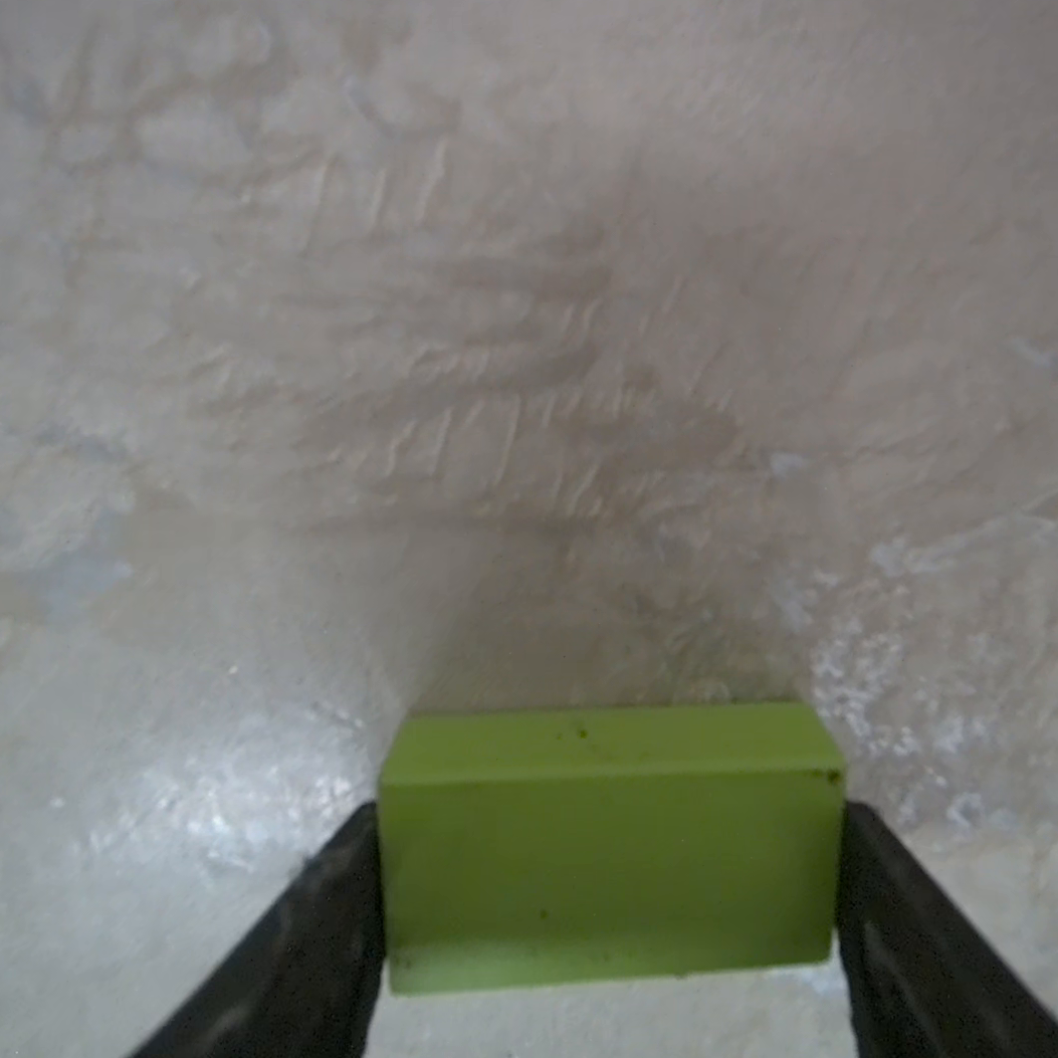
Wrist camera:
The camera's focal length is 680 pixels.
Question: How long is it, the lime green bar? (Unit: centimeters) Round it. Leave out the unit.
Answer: 6

